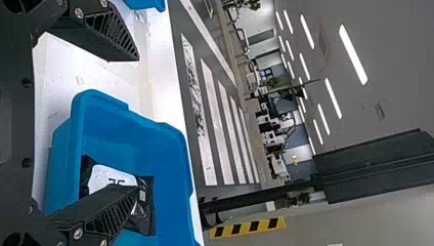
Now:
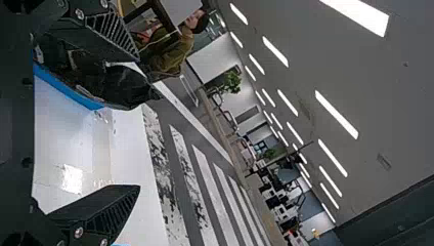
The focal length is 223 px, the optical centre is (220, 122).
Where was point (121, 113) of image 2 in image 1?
[153, 14]
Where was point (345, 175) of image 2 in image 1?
[339, 117]
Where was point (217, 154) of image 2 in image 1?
[223, 72]
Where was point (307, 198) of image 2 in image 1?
[297, 130]
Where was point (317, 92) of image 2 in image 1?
[342, 28]
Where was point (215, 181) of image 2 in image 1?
[217, 98]
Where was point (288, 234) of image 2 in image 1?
[271, 155]
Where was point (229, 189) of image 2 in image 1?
[228, 107]
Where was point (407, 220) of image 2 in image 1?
[376, 160]
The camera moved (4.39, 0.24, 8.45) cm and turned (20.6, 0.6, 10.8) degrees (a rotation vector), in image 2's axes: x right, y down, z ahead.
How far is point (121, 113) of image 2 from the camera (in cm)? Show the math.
In image 1: (153, 14)
Lens distortion: small
Without the rotation = (153, 14) rotated by (-20.6, -0.6, -10.8) degrees = (146, 114)
Disparity in x = 146 - 121 = 25 px
Pixels from centre = 146 - 220 = -74 px
Depth = (focal length * move right - pixels from centre * move ahead) / disparity = (223 * 4.39 - (-74) * 8.45) / 25 = (978.97 - (-625.3)) / 25 = 1604.27 / 25 = 64.2 cm
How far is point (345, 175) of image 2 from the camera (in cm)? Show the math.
In image 1: (339, 117)
Lens distortion: small
Without the rotation = (339, 117) rotated by (-20.6, -0.6, -10.8) degrees = (345, 176)
Disparity in y = 176 - 175 = 1 px, too small to triangulate
Estimated depth ≈ 597.3 cm
